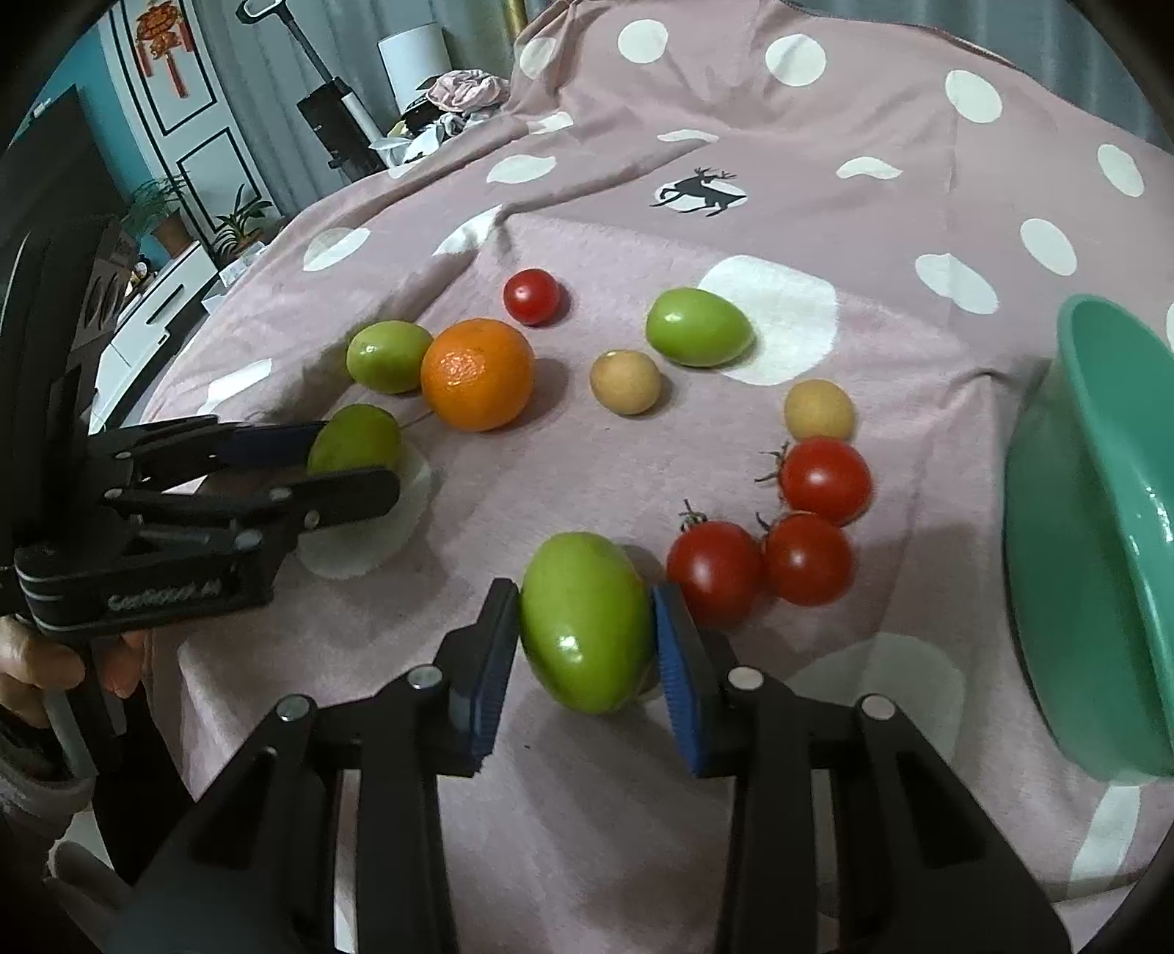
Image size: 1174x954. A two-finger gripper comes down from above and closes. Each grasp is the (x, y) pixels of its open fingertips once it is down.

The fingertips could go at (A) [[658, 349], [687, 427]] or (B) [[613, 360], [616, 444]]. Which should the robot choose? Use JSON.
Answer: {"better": "B", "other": "slips"}

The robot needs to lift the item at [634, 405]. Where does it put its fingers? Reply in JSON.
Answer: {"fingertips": [[574, 404], [680, 395]]}

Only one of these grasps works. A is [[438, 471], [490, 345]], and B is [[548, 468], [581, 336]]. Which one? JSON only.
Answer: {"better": "A", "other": "slips"}

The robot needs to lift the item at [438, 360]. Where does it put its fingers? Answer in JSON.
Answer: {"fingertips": [[413, 415], [571, 387]]}

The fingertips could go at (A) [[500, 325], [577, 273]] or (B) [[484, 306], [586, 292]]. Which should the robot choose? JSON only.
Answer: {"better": "B", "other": "blocked"}

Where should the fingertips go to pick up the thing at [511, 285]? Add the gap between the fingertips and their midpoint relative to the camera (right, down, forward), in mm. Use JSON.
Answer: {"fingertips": [[483, 293], [589, 314]], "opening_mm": 69, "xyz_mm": [-30, -91, 217]}

